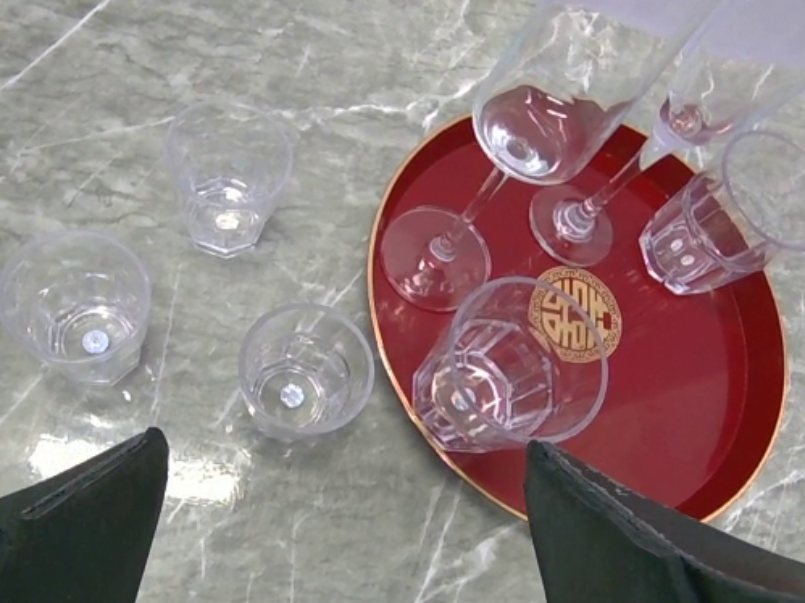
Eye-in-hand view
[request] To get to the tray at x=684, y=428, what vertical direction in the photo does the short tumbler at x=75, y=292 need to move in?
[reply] down
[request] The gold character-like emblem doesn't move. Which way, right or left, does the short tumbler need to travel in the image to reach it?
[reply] right
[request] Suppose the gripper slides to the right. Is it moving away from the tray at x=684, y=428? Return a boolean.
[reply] false
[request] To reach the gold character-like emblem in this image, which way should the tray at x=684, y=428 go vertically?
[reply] up
